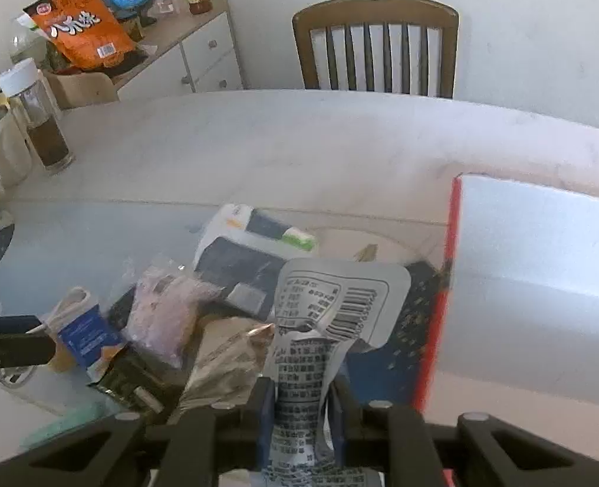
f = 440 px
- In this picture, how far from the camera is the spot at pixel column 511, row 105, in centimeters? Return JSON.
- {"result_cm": 120.5}
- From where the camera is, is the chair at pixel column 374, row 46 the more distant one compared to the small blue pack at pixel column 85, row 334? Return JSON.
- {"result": true}
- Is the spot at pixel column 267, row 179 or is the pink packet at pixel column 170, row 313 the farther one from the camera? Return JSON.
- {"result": "spot at pixel column 267, row 179"}
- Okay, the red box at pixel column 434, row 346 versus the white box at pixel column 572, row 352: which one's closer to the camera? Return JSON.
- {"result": "red box"}
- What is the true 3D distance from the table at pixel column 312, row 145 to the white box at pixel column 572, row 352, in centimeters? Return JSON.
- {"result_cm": 41.3}
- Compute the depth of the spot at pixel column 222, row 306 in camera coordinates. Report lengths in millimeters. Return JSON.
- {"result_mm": 365}
